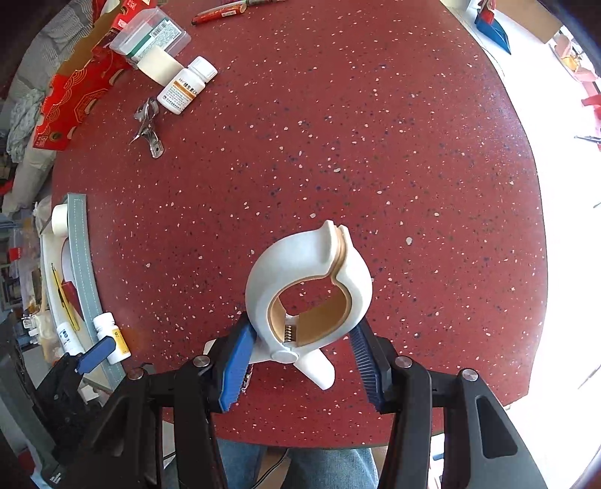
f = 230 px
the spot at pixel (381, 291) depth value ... 19.0 cm.
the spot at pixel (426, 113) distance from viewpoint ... 16.4 cm.
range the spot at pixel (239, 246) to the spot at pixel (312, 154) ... 10.3 cm.
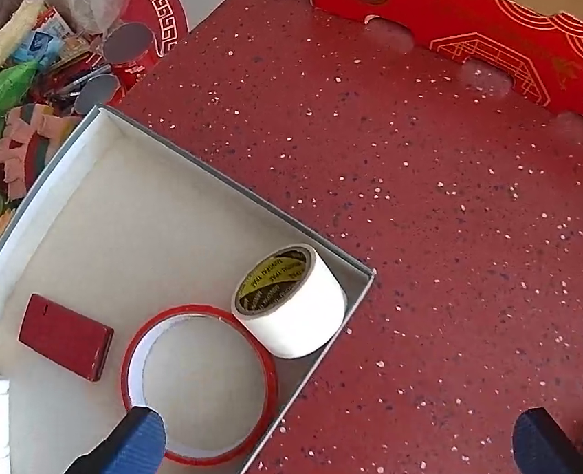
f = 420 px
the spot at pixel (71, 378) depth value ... 23.2 cm.
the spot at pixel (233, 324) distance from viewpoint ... 21.2 cm.
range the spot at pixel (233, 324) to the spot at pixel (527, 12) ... 24.2 cm.
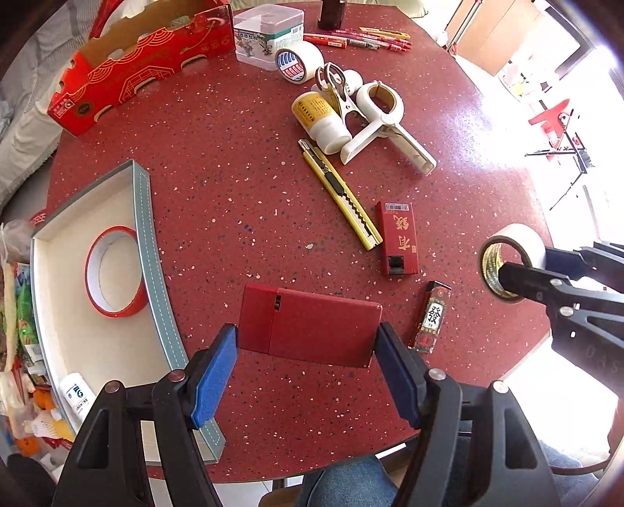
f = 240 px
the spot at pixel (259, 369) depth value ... 20.4 cm.
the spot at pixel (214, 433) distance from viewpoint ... 16.8 cm.
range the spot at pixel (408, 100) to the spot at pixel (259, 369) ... 40.2 cm.
